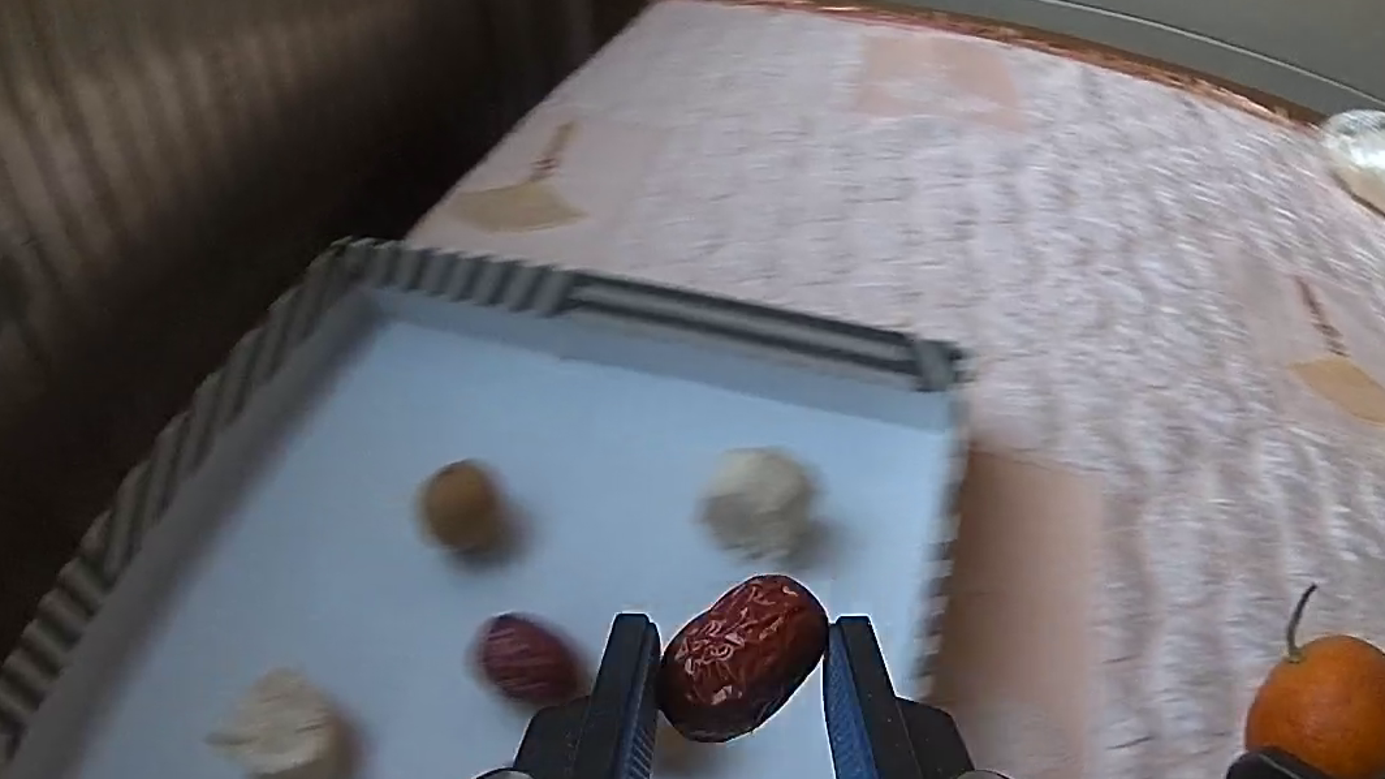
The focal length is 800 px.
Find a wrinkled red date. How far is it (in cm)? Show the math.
Pixel: (736, 662)
Opposite edges: (669, 719), (813, 599)
Span in the image = √((813 − 669)² + (719 − 599)²) = 187 px
Physical span ≈ 2.8 cm
Distance = focal length × physical span / span in the image = 800 × 2.8 / 187 = 12.0 cm
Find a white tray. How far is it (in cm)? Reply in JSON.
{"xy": [605, 397], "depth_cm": 25.9}
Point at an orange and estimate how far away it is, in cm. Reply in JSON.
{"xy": [1336, 704], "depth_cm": 9.9}
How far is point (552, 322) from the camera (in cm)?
26.1
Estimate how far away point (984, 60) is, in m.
0.477
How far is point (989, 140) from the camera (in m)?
0.396
